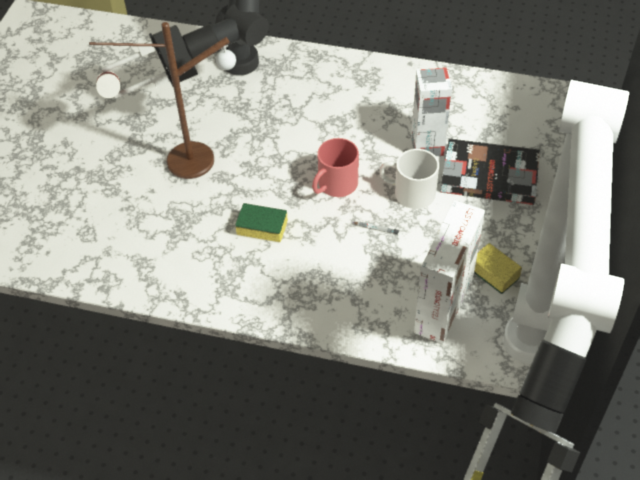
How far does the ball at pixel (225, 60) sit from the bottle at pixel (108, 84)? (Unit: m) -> 0.26
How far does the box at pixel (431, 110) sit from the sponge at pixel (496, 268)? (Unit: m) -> 0.36
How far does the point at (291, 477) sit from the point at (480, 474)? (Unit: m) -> 1.32
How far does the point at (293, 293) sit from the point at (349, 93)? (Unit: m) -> 0.57
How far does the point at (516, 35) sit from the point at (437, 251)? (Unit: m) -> 2.11
